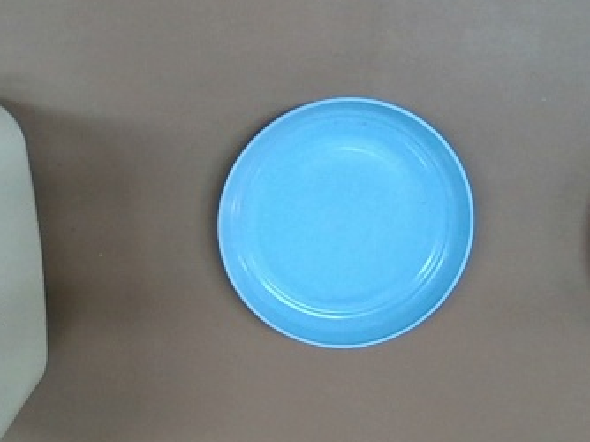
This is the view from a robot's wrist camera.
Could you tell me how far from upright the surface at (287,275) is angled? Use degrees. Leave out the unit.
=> 89
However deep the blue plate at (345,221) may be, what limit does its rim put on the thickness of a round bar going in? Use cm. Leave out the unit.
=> 19
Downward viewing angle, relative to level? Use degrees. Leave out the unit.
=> 77
